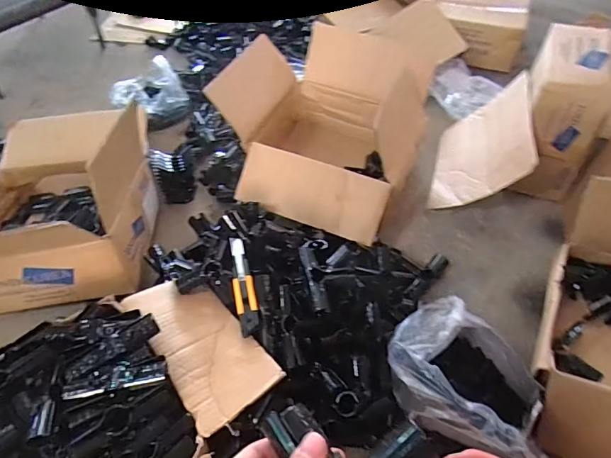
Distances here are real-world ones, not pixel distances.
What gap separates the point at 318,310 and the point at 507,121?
2.225 ft

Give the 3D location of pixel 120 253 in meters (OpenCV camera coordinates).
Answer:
(-0.322, 0.043, 0.765)

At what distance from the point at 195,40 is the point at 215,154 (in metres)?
0.648

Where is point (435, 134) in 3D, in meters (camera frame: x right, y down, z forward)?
(0.357, -0.260, 1.204)

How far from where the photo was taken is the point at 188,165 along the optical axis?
1060 mm

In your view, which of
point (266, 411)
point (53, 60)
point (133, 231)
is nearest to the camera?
point (266, 411)

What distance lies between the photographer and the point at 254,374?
0.636 metres

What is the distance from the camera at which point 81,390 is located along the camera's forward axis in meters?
0.572

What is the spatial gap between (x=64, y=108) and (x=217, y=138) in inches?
21.49

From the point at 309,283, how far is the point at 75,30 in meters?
1.498

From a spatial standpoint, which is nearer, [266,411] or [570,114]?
[266,411]

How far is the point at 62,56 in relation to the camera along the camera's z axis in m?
1.602

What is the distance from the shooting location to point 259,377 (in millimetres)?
633

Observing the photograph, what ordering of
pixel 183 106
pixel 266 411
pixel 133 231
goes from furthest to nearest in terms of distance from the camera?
pixel 183 106 > pixel 133 231 > pixel 266 411

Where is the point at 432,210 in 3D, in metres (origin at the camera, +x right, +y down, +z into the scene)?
(0.300, -0.044, 1.033)

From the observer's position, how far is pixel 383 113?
34.41 inches

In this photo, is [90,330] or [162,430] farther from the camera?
[90,330]

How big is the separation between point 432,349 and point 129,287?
0.538m

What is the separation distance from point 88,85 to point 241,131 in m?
0.713

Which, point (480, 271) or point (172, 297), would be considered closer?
point (172, 297)

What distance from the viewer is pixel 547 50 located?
40.95 inches

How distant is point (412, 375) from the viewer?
64.7cm

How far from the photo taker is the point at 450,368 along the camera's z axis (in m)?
0.740
